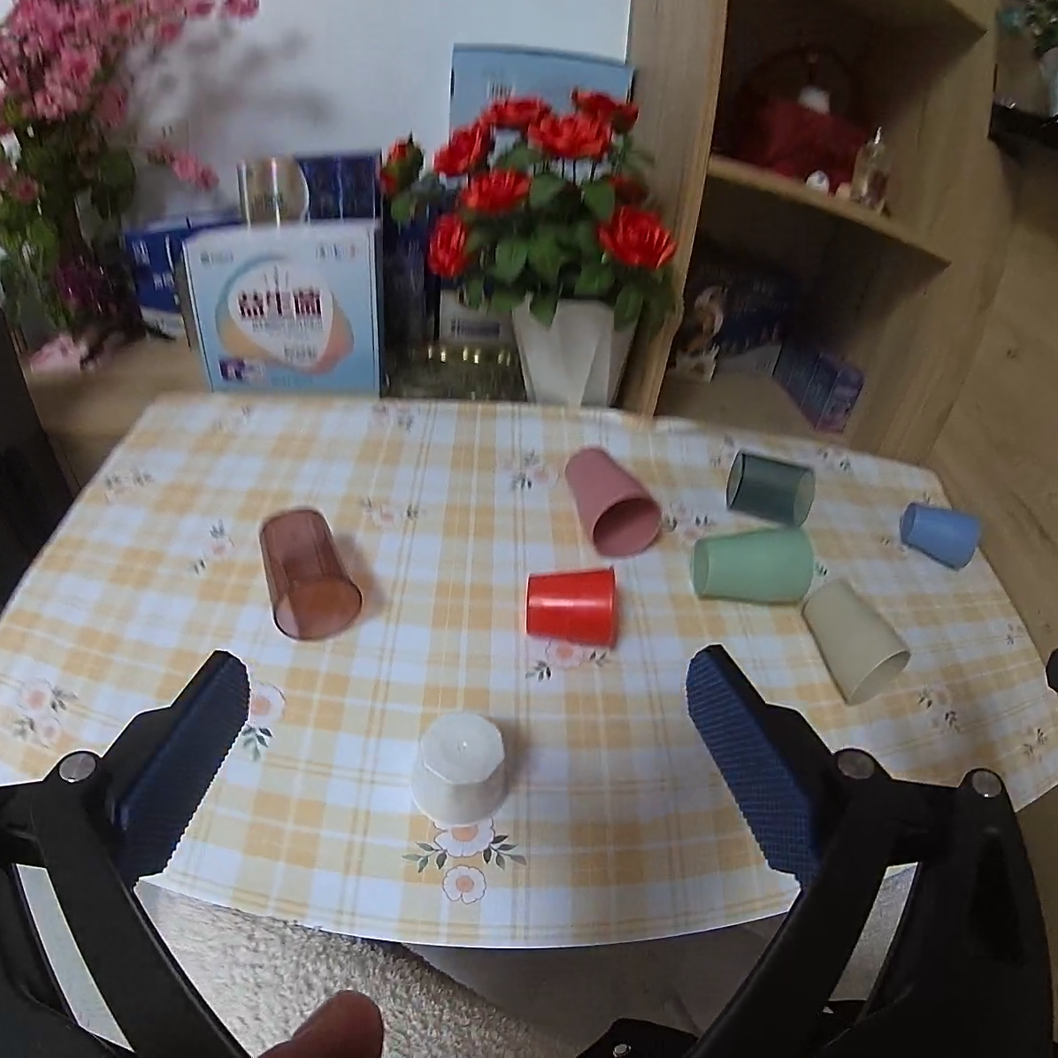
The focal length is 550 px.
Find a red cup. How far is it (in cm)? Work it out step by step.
Pixel: (573, 604)
Edge pixels: (526, 608), (615, 608)
Span in the image = 615 - 526 = 89 px
Physical span: about 6.6 cm
Depth = focal length * physical span / span in the image = 550 * 6.6 / 89 = 40.8 cm
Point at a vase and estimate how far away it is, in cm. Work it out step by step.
Pixel: (573, 361)
Edge pixels: (519, 351), (627, 354)
Span in the image = sqrt((627 - 519)^2 + (354 - 351)^2) = 108 px
Physical span: about 13.7 cm
Depth = focal length * physical span / span in the image = 550 * 13.7 / 108 = 69.8 cm
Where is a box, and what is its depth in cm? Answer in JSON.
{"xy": [283, 305], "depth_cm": 68.1}
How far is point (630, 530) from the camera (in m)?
0.513
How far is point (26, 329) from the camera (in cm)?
89.7
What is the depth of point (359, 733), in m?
0.356
